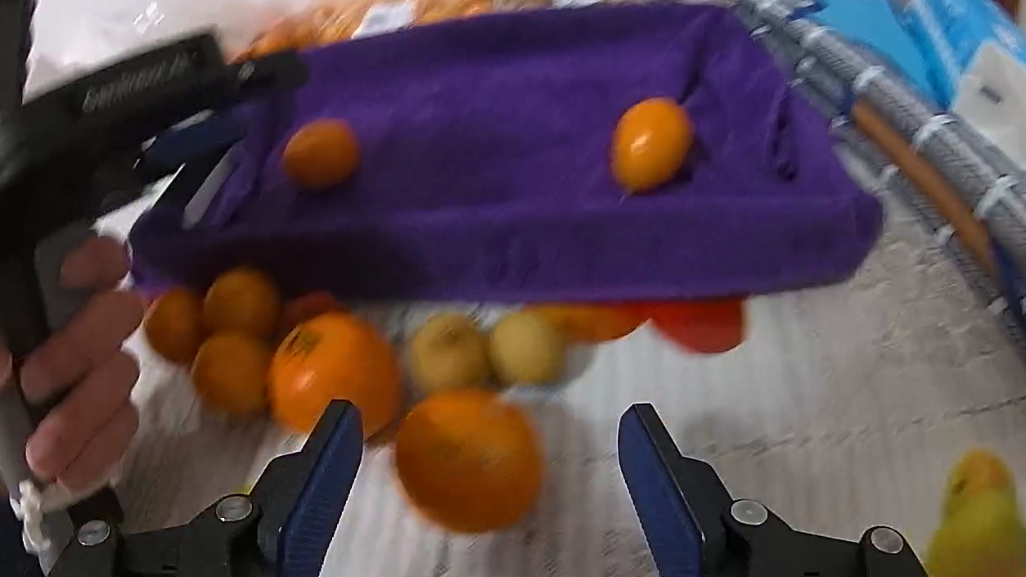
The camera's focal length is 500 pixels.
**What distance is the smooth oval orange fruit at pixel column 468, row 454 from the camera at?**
The smooth oval orange fruit at pixel column 468, row 454 sits about 11.6 centimeters away.

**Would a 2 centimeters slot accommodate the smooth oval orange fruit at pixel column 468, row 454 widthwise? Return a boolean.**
False

